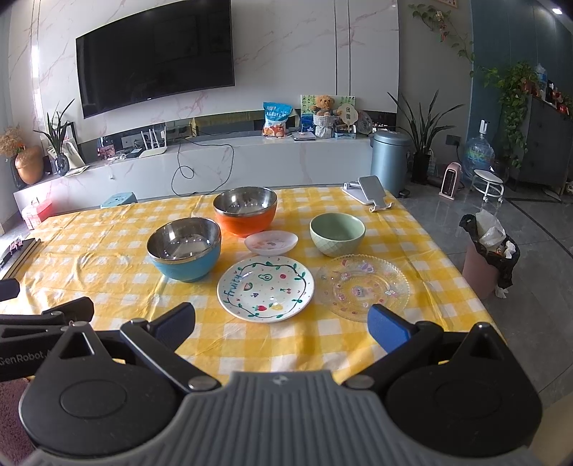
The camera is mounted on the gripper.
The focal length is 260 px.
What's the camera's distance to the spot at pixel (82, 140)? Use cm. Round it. About 163 cm
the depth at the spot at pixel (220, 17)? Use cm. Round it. About 122 cm
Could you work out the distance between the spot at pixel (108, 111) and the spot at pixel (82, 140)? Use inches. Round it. About 15 in
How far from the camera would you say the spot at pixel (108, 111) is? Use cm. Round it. About 154 cm
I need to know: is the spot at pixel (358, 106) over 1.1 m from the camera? Yes
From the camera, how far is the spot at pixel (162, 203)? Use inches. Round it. About 27 in
